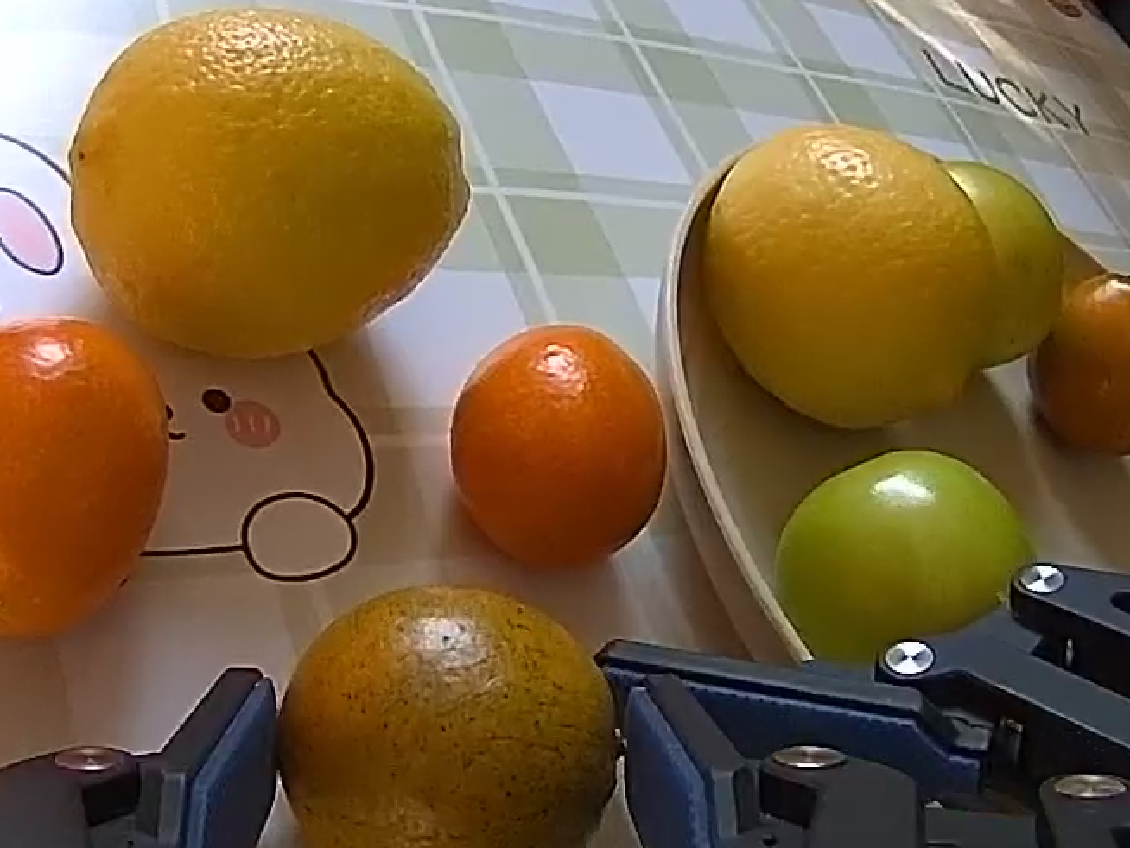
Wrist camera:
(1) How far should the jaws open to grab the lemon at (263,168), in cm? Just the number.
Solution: 6.0
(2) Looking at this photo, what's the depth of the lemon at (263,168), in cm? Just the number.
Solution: 17.6
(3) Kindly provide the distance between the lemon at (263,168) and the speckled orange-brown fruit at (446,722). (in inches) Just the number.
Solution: 3.2
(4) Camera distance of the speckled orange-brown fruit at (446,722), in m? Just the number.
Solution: 0.137
